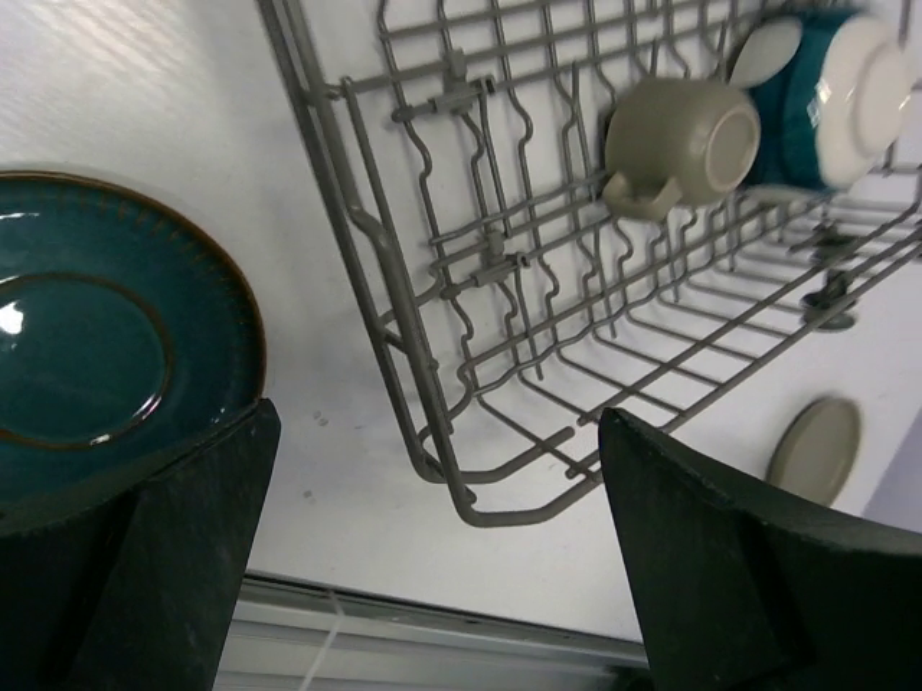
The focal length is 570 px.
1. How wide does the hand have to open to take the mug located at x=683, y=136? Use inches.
2.9 in
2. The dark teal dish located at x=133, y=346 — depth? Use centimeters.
21.9 cm
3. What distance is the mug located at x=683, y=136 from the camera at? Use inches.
10.5 in
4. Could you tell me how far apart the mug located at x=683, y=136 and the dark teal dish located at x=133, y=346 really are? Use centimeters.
25.9 cm
